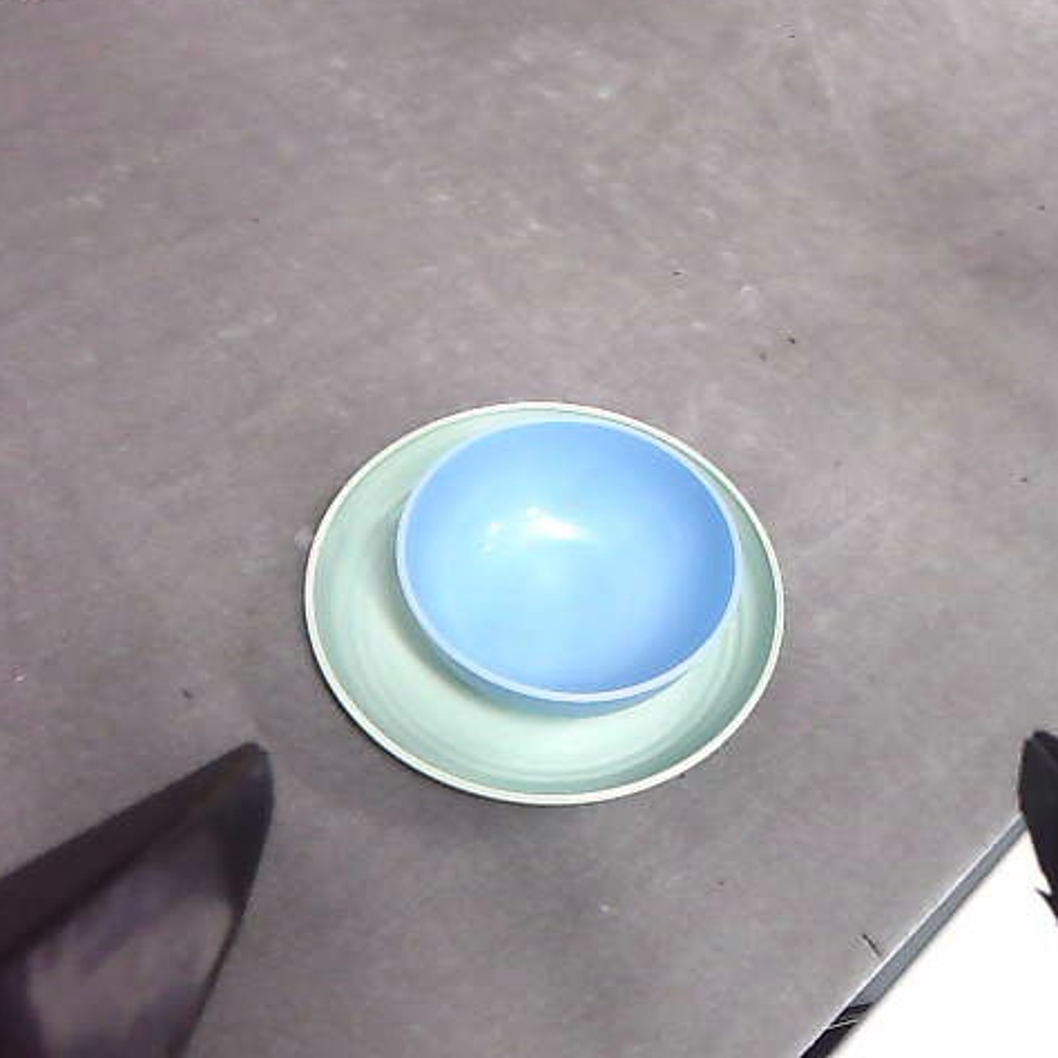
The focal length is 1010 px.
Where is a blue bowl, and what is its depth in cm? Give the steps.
Pixel: (568, 554)
Endpoints: (455, 449), (679, 673)
Span in the image = sqrt((679 - 455)^2 + (673 - 449)^2) = 317 px
Physical span: about 13.8 cm
Distance from the camera = focal length * physical span / span in the image = 1010 * 13.8 / 317 = 44.0 cm
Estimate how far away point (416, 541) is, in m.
0.423
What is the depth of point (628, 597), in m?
0.451
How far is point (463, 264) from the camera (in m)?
0.578
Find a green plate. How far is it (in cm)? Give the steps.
Pixel: (472, 744)
Endpoints: (306, 603), (782, 603)
Span in the image = 782 - 306 = 476 px
Physical span: about 20.2 cm
Distance from the camera = focal length * physical span / span in the image = 1010 * 20.2 / 476 = 42.9 cm
